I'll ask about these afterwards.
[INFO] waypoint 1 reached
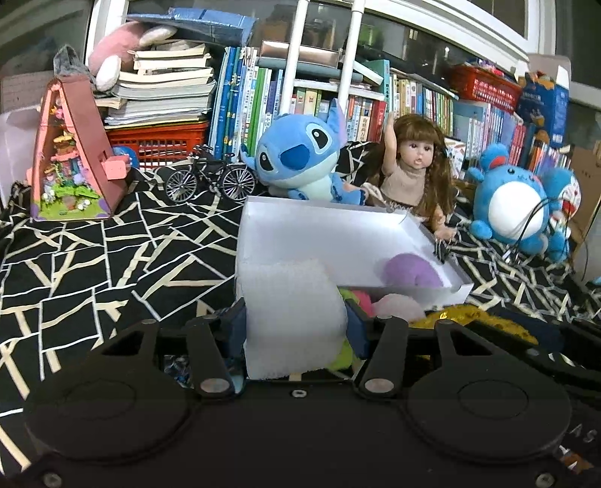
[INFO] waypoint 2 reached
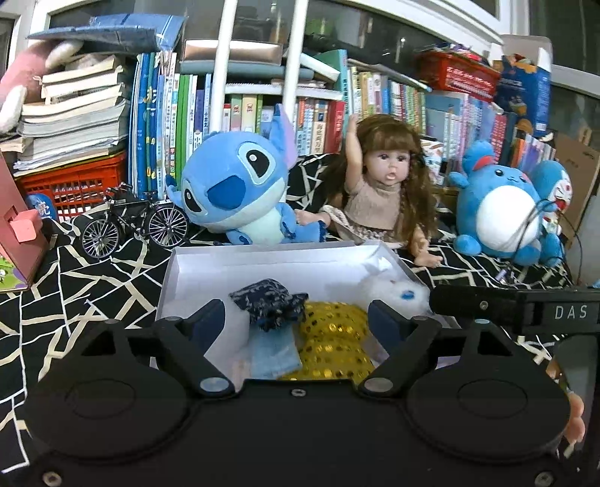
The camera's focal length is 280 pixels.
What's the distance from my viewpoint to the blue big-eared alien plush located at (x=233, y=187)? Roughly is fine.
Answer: about 312 millimeters
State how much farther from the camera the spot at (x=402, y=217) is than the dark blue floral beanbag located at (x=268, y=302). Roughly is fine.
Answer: about 179 millimeters
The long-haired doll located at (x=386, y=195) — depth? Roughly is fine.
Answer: about 422 millimeters
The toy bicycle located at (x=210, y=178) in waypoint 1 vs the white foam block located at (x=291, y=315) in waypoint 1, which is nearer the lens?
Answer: the white foam block
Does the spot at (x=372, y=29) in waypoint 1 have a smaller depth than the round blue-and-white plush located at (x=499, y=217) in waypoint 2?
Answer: no
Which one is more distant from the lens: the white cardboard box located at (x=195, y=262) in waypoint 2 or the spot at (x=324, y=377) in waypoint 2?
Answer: the white cardboard box located at (x=195, y=262) in waypoint 2
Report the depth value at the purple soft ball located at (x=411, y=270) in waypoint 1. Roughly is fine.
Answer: about 329 millimeters
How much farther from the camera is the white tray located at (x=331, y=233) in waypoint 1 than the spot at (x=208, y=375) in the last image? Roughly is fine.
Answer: 380 millimeters
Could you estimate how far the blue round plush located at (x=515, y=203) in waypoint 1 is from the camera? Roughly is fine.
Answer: about 469 millimeters
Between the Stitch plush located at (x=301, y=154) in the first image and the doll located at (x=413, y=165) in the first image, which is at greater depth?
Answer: the doll
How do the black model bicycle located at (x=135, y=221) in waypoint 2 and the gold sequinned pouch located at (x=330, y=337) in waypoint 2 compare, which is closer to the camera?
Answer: the gold sequinned pouch
